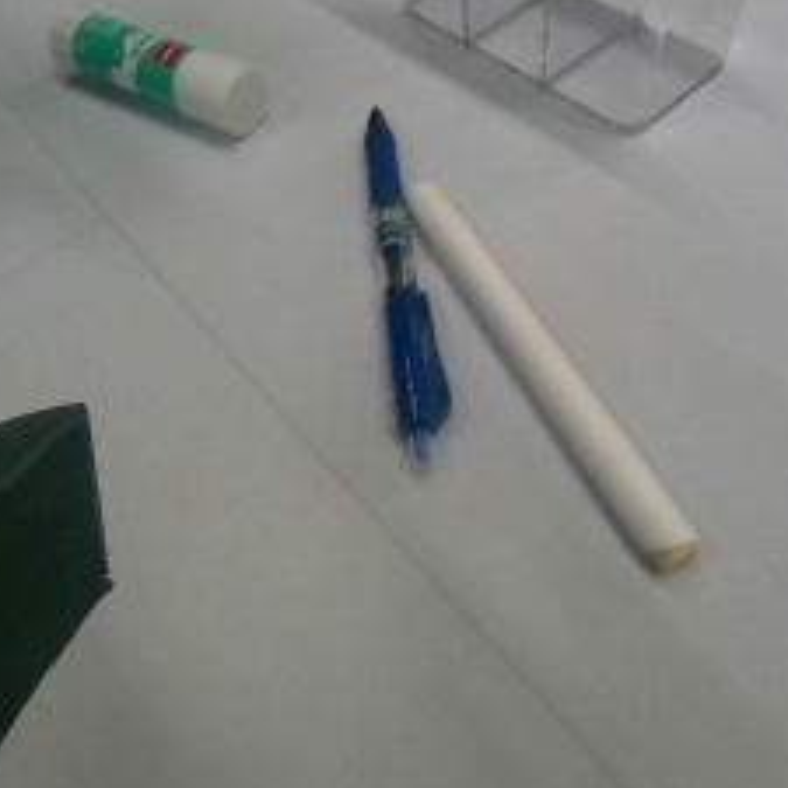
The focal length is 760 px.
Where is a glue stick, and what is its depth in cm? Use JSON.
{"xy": [180, 78], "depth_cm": 28.0}
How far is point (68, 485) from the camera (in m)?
0.08
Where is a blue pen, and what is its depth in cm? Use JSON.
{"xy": [418, 376], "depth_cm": 21.3}
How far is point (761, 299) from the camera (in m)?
0.23
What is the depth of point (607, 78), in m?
0.26
